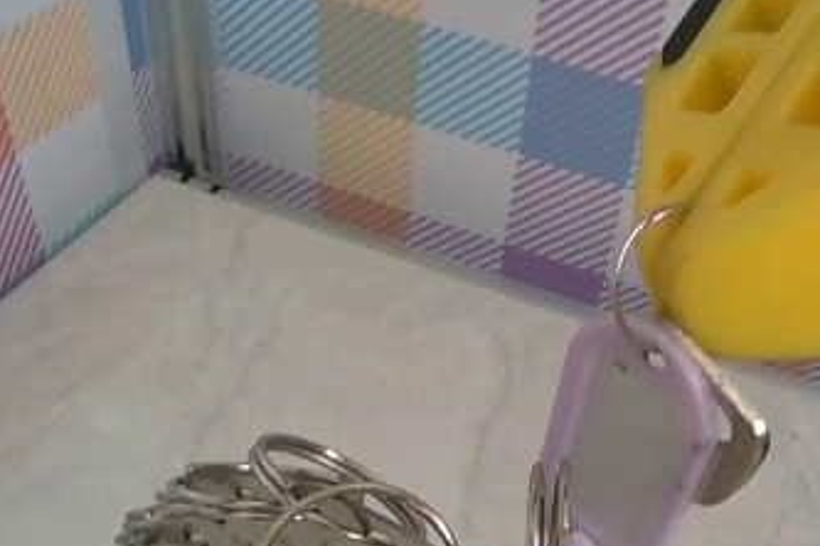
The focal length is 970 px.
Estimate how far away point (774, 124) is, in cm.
11.2
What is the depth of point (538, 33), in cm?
69.0
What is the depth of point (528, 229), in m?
0.794
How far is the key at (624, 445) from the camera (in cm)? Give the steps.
Physical span ~ 2.2 cm
Endpoints: (560, 381), (685, 506)
Span in the image = sqrt((685 - 560)**2 + (506 - 381)**2) = 177 px
Depth = focal length * physical span / span in the image = 970 * 2.2 / 177 = 12.1 cm
